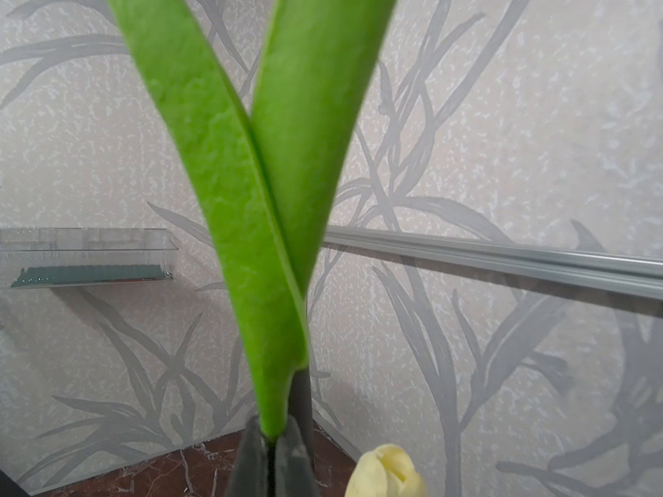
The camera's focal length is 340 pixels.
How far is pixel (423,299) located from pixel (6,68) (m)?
0.761 m
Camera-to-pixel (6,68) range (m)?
0.457 m
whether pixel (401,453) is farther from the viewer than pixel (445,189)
No
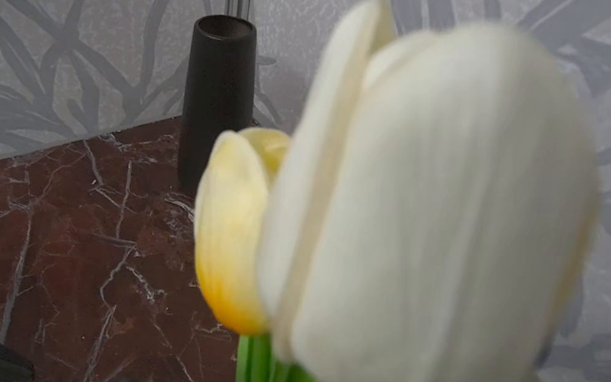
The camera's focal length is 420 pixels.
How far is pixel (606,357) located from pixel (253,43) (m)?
0.439 m
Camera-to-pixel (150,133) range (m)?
0.632 m
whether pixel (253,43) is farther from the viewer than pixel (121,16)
No
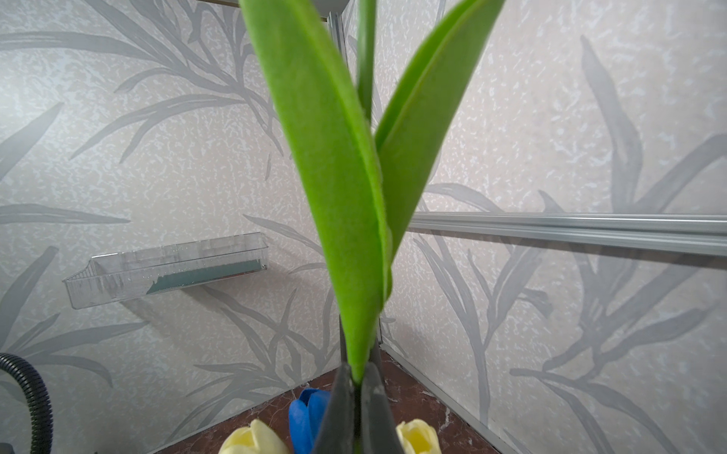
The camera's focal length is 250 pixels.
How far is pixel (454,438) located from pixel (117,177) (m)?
0.865 m
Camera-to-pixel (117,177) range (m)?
0.564 m
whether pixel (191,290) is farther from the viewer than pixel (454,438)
Yes
